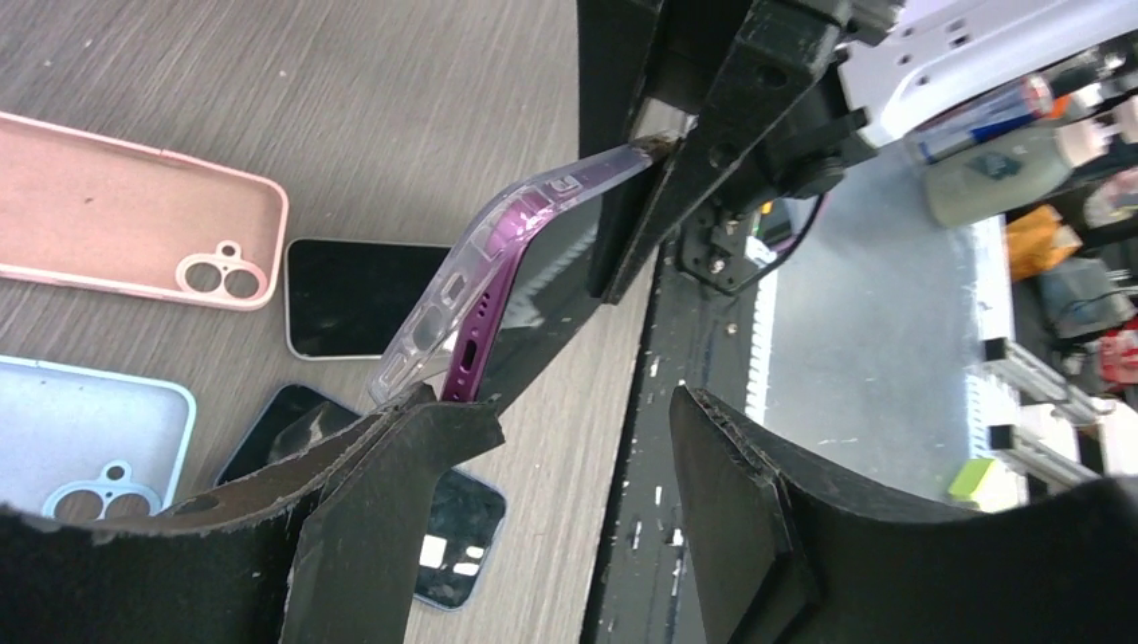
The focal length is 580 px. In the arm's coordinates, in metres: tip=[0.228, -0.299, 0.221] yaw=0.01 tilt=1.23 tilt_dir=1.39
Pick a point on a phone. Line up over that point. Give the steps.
Phone: pixel (517, 262)
Going straight down, the gripper lands at: (378, 454)
Offset right in the picture ~ -0.018 m (measured parallel to the ground, though from here the point appears right of the landing spot)
Offset up in the picture ~ 0.029 m
Picture right, in the arm's axes = (cos(yaw), sin(yaw)) = (cos(0.01), sin(0.01)) = (1.000, 0.010)
Picture up, in the arm's axes = (-sin(yaw), cos(yaw)) = (-0.010, 1.000)
Move = offset right * picture right + offset up * picture up = -0.018 * (1.000, 0.010) + 0.029 * (-0.010, 1.000) = (-0.018, 0.029) m
New position = tip + move = (0.228, -0.299) + (-0.018, 0.029) = (0.210, -0.270) m
Length of the move = sqrt((-0.018)**2 + 0.029**2) = 0.034 m
Lined up to begin with (within 0.02 m)? 0.034 >= 0.02, so no
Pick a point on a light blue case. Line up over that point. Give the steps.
Light blue case: pixel (82, 444)
Going straight down, the gripper lands at: (378, 454)
Offset right in the picture ~ -0.131 m
Offset up in the picture ~ -0.002 m
Picture right, in the arm's axes = (cos(yaw), sin(yaw)) = (cos(0.01), sin(0.01)) = (1.000, 0.010)
Picture up, in the arm's axes = (-sin(yaw), cos(yaw)) = (-0.010, 1.000)
Move = offset right * picture right + offset up * picture up = -0.131 * (1.000, 0.010) + (-0.002) * (-0.010, 1.000) = (-0.131, -0.003) m
New position = tip + move = (0.228, -0.299) + (-0.131, -0.003) = (0.097, -0.302) m
Length of the move = sqrt((-0.131)**2 + (-0.003)**2) = 0.131 m
Lined up to begin with (within 0.02 m)? 0.131 >= 0.02, so no
